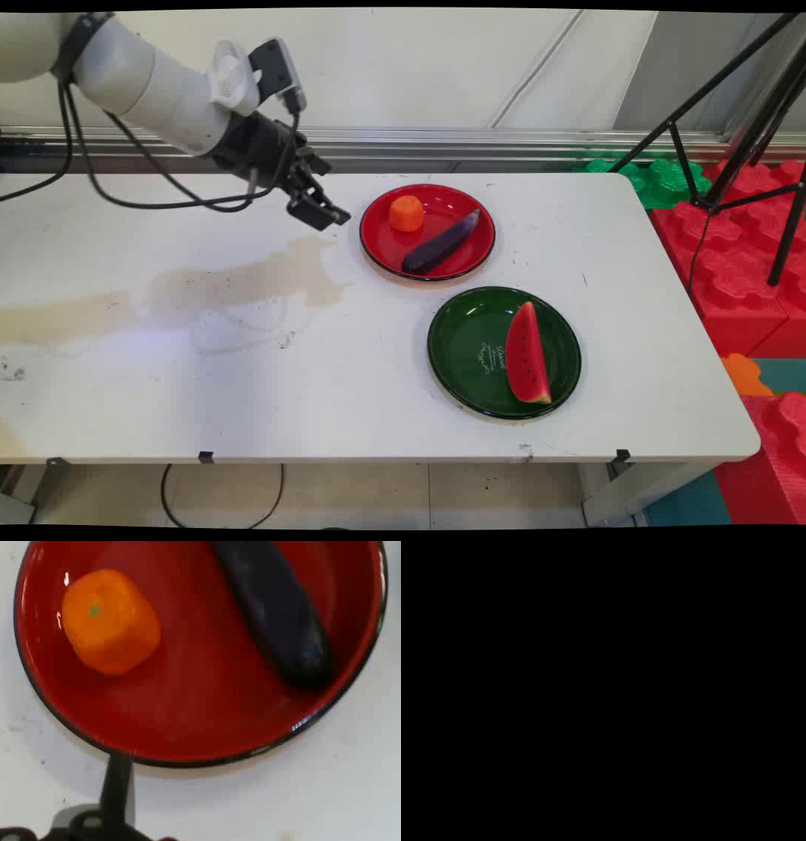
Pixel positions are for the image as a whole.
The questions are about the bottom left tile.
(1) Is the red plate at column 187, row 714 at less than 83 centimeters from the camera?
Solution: Yes
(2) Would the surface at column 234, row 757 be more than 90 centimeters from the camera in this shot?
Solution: No
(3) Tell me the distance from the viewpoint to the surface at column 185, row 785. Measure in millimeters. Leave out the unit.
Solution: 409
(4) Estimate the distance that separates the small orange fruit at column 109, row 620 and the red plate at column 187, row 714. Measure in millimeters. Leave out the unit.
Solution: 81
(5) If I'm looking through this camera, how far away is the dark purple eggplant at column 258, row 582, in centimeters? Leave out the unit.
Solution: 40.2
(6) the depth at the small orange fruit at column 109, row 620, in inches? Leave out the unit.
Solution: 15.6
